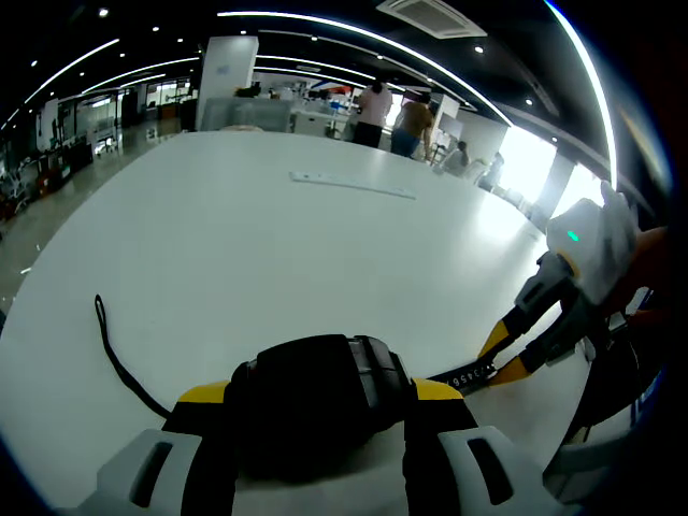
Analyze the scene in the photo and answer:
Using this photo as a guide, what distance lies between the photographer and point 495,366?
0.191 m

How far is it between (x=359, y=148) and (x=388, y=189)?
0.481 metres

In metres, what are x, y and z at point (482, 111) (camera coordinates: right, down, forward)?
(4.013, -4.316, 3.974)

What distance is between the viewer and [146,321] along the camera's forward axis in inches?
5.63

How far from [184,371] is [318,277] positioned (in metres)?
0.155

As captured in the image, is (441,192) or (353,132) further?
(353,132)

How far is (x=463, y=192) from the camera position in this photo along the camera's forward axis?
824 millimetres

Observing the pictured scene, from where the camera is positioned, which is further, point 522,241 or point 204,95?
point 204,95

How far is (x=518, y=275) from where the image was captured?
379 millimetres

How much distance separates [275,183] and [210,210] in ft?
0.492

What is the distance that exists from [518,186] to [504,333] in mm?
5662

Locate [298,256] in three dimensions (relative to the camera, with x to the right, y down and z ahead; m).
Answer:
(-0.039, -0.017, 0.252)

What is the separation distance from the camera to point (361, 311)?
213 mm

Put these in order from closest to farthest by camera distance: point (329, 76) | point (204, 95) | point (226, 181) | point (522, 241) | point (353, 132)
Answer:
point (226, 181), point (522, 241), point (353, 132), point (204, 95), point (329, 76)

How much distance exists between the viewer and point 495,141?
13.000 ft

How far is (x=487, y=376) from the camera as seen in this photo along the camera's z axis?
16.6 cm

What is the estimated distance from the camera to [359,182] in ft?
1.644

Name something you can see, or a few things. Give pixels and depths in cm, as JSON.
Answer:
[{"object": "case", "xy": [313, 413], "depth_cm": 7.0}]
